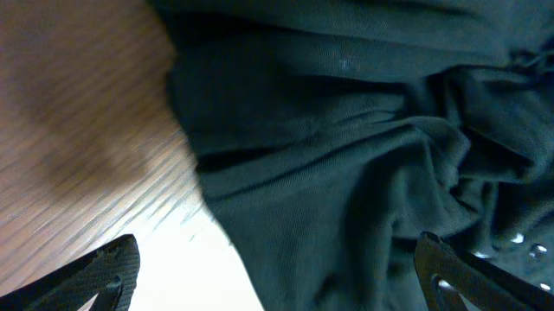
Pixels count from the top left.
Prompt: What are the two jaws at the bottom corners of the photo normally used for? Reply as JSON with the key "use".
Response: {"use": "gripping and holding objects"}

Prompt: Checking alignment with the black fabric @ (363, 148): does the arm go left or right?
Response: right

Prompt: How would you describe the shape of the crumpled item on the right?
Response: Irregular, with folds and creases

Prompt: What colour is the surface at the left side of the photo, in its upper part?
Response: The surface there is brown.

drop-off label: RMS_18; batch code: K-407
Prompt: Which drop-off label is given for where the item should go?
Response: The drop-off label is RMS_18.

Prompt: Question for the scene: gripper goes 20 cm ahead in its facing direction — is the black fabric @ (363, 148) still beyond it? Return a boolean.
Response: false

